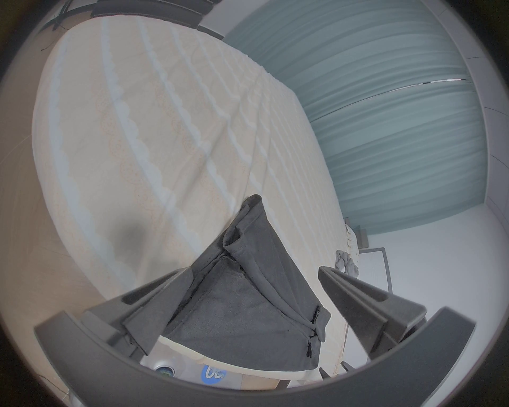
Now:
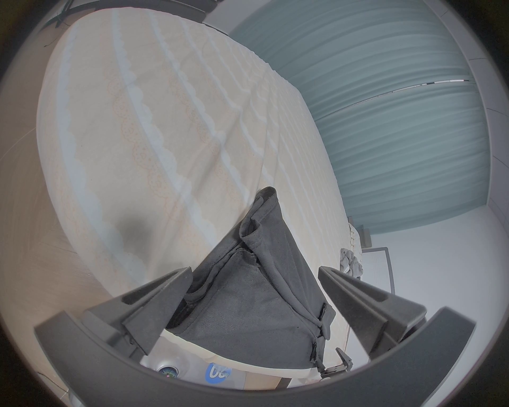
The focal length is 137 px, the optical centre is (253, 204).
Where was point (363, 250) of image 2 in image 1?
[360, 251]
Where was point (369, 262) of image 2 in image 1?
[367, 262]
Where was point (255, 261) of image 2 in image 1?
[239, 268]
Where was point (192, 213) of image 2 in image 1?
[178, 223]
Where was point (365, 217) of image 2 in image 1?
[362, 218]
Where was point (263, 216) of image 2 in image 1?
[248, 225]
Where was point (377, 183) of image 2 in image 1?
[373, 184]
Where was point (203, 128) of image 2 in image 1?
[188, 140]
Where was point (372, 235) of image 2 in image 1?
[369, 235]
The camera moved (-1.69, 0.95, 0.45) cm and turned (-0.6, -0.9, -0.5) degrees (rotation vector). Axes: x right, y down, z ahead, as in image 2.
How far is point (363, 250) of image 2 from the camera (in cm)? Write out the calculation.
Match in image 1: (360, 251)
Lens distortion: too large to triangulate
Depth by eye ≈ 143.1 cm
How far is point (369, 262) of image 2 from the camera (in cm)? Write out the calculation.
Match in image 1: (367, 262)
Lens distortion: too large to triangulate
Depth by eye ≈ 129.6 cm
